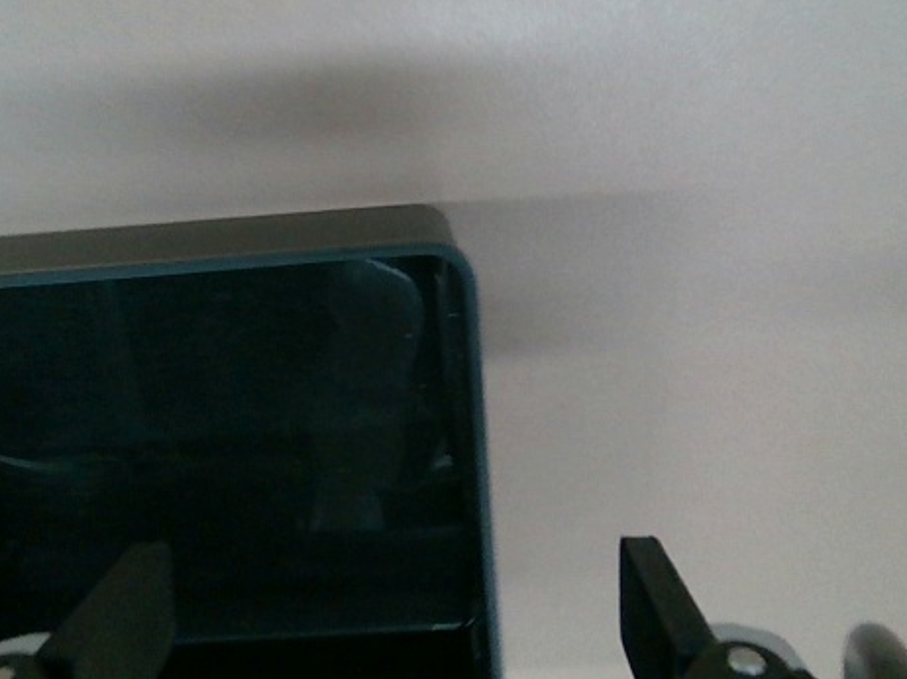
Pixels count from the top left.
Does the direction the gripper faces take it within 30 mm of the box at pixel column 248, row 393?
nope
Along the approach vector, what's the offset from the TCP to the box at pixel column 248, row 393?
0.184 m
